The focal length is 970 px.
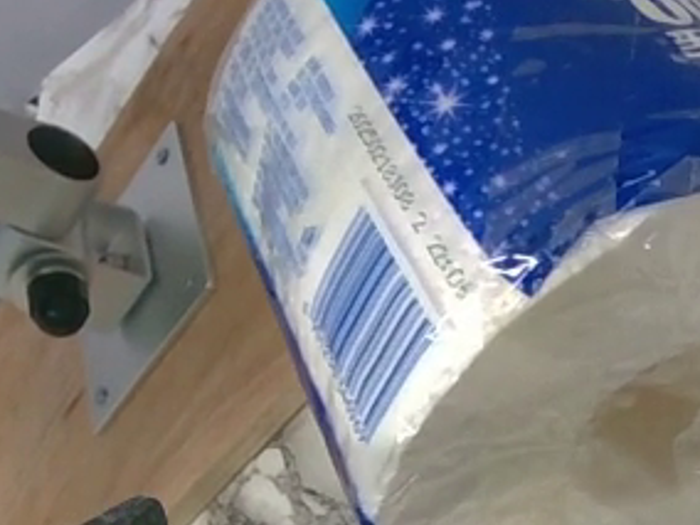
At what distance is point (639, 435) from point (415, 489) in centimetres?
3.7

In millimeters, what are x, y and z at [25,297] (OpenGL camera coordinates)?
(-124, -15, -396)

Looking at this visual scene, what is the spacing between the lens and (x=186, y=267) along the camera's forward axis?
0.399m

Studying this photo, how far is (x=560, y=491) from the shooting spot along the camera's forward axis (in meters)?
0.144

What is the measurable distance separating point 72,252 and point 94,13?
244mm

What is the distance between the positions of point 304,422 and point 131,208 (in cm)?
16.0

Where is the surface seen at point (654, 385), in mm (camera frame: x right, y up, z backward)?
(45, -18, -137)

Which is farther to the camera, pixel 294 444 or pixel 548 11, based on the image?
pixel 294 444

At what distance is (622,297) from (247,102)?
0.298 feet

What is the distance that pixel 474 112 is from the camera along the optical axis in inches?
5.44

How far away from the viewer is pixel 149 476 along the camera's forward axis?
38.5 centimetres

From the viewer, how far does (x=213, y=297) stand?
381mm

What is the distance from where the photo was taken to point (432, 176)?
0.453ft

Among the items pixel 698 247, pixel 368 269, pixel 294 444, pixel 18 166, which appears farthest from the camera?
pixel 18 166

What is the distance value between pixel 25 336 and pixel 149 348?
15.0 cm

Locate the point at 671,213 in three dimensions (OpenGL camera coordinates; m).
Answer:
(0.039, 0.006, -0.117)

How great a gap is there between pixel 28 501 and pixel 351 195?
0.376 metres

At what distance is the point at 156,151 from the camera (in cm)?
45.0

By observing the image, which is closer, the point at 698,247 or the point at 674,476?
the point at 698,247

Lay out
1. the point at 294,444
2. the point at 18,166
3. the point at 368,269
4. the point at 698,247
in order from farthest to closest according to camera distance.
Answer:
the point at 18,166
the point at 294,444
the point at 368,269
the point at 698,247

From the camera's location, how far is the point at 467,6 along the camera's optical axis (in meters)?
0.151

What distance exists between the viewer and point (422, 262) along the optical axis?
5.28 inches
